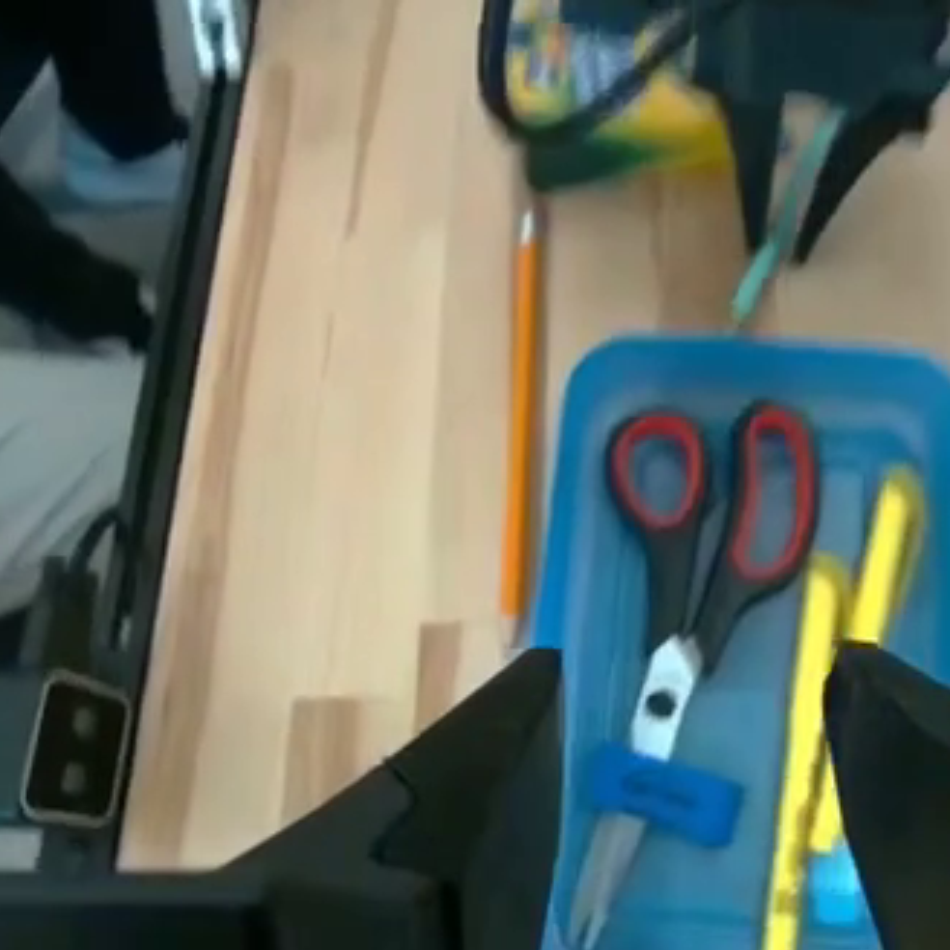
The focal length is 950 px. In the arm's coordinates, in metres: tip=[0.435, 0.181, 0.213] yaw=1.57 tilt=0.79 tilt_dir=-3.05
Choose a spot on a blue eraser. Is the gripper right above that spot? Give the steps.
Blue eraser: at (653, 797)
Spot straight below the gripper: (697, 866)
Gap right in the picture ≈ -0.013 m
Gap up in the picture ≈ 0.020 m
Picture right, in the arm's axes = (cos(yaw), sin(yaw)) = (cos(1.57), sin(1.57)) = (0.001, 1.000)
Picture up, in the arm's axes = (-sin(yaw), cos(yaw)) = (-1.000, 0.001)
Move = gap right · picture right + gap up · picture up = -0.013 · (0.001, 1.000) + 0.020 · (-1.000, 0.001) = (-0.020, -0.013) m
Goal = tip + move = (0.435, 0.181) + (-0.020, -0.013) = (0.415, 0.168) m
Length of the move = √((-0.020)² + (-0.013)²) = 0.024 m
Lined up (within 0.02 m)? 0.024 ≥ 0.02, so no
